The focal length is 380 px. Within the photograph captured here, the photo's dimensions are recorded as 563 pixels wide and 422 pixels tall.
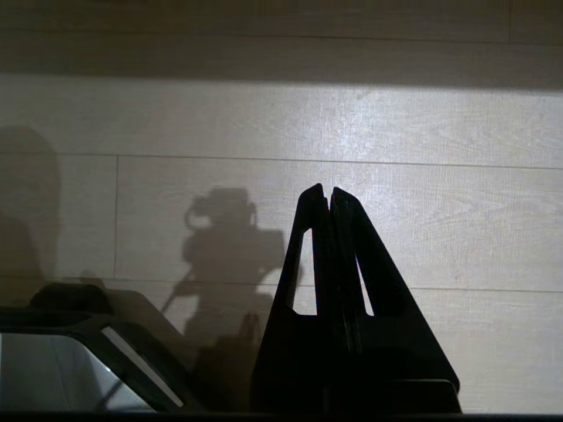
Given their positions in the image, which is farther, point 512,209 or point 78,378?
point 512,209

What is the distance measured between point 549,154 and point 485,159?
10.4cm

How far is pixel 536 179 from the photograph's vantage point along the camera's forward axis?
58.1 cm

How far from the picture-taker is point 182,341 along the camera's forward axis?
1.988 ft

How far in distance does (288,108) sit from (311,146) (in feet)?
0.229

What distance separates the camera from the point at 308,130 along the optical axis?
23.58 inches

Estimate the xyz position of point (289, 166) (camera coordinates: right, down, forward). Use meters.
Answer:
(0.013, -0.070, 0.600)

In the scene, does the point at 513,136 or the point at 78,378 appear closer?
the point at 78,378

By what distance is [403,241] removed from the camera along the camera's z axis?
591 millimetres

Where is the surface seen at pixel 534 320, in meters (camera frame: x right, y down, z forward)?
(0.402, 0.175, 0.580)

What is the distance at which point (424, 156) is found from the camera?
0.590 meters

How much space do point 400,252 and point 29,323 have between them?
0.483 meters

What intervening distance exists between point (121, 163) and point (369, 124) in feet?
1.301

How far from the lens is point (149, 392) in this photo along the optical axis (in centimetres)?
37.4

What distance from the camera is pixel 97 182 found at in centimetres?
61.4

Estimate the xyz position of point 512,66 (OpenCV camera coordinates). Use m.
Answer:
(0.366, -0.230, 0.583)

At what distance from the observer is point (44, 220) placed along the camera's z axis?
61.7 centimetres

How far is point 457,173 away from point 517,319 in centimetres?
25.0

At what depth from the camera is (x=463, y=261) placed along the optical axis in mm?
586

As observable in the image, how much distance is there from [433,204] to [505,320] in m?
0.217
